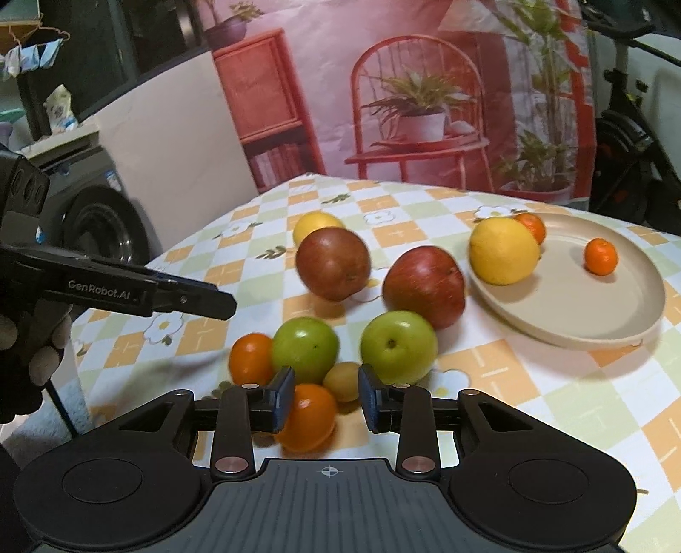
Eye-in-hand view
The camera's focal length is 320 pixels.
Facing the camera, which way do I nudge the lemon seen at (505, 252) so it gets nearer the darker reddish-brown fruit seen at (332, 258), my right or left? right
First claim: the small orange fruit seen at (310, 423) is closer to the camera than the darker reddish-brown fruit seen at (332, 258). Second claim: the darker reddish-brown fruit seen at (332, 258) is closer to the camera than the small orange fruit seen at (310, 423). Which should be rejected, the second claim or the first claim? the second claim
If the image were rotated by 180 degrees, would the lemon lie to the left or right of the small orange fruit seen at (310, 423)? left
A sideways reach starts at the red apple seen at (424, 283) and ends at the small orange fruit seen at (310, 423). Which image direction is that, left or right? left
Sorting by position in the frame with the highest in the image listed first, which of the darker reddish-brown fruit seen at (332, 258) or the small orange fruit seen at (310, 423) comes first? the darker reddish-brown fruit
